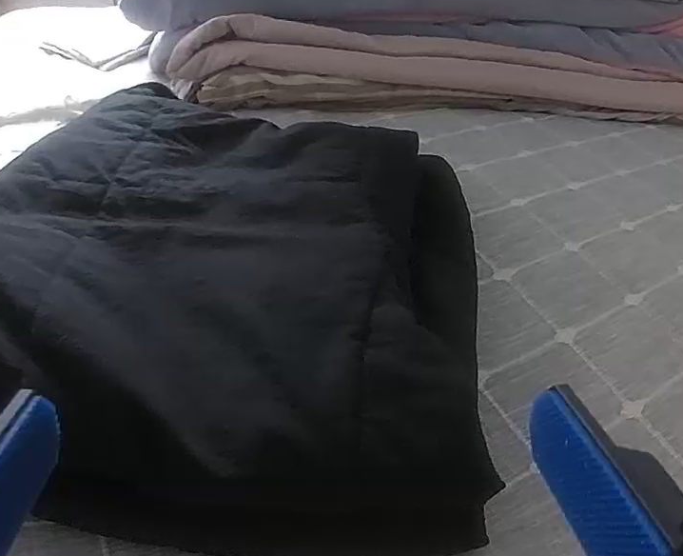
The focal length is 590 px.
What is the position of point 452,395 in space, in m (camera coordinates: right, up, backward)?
(0.042, -0.045, -0.218)

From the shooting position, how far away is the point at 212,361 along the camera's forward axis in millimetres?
225

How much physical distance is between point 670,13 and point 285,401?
0.832 metres

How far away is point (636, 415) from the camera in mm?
324

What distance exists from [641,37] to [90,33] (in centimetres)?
102.0

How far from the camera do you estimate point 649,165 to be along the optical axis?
58.9cm

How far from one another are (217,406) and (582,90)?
68.2 cm

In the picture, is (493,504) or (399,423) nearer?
(399,423)

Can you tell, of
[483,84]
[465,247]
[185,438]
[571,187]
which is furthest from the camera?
[483,84]

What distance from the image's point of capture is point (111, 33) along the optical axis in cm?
103.7

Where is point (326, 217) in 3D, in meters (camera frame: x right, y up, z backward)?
(-0.008, 0.031, -0.303)

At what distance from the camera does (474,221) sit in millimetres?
494

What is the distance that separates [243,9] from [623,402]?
1.873ft

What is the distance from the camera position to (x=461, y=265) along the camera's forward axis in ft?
1.042

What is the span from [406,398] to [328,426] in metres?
0.031

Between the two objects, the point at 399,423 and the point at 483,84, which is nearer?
the point at 399,423

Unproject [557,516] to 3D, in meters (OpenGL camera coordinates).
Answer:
(0.111, -0.122, -0.268)

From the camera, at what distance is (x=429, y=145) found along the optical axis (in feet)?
2.030

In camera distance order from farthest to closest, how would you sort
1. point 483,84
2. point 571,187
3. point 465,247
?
point 483,84, point 571,187, point 465,247

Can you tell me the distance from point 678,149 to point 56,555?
726 mm

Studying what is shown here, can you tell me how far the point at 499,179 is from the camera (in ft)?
1.820

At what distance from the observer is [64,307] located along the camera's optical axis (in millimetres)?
227

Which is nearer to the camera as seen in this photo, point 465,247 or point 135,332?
point 135,332
